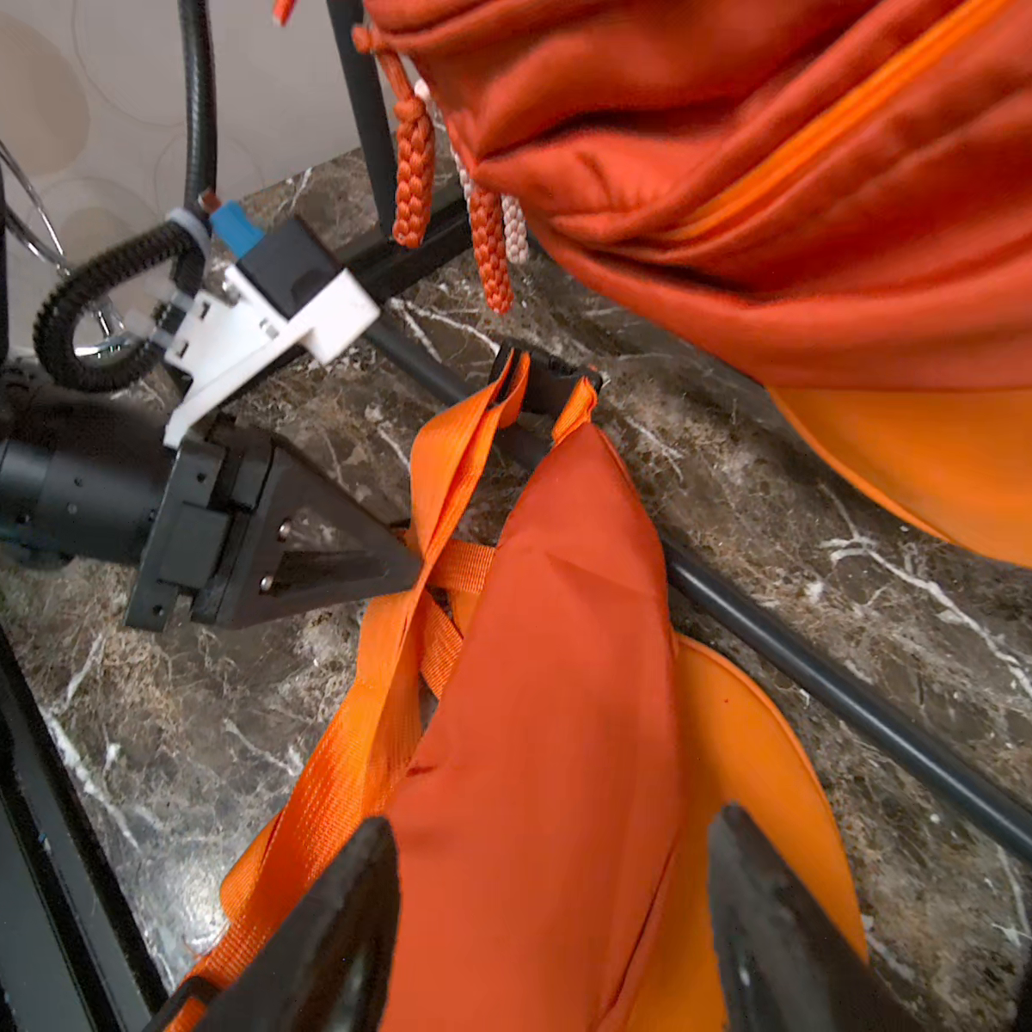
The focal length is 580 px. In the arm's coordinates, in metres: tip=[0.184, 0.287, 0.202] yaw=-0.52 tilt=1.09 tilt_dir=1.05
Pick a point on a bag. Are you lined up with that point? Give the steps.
Bag: pixel (598, 733)
Where the gripper would land if lowered straight down: (556, 904)
Offset right in the image ≈ 0.017 m
Offset up in the image ≈ 0.055 m
Image right, in the arm's axes = (cos(yaw), sin(yaw)) = (cos(-0.52), sin(-0.52)) = (0.868, -0.497)
Image up, in the arm's axes = (-sin(yaw), cos(yaw)) = (0.497, 0.868)
Move = offset right * image right + offset up * image up = 0.017 * (0.868, -0.497) + 0.055 * (0.497, 0.868) = (0.042, 0.039) m
New position = tip + move = (0.184, 0.287) + (0.042, 0.039) = (0.226, 0.326) m
Distance to move = sqrt(0.042^2 + 0.039^2) = 0.057 m
Lined up (within 0.02 m)? 0.057 >= 0.02, so no
